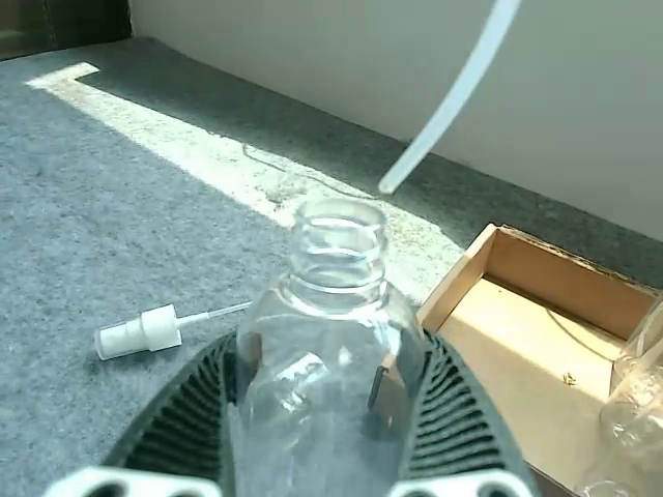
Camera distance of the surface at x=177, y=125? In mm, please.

465

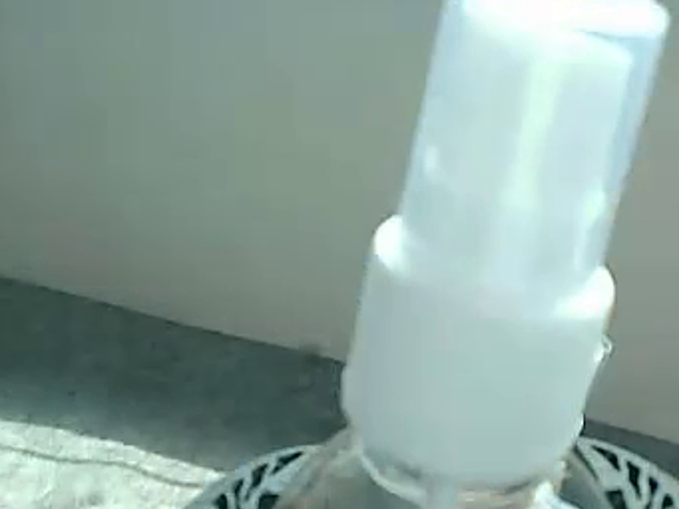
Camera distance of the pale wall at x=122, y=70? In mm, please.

512

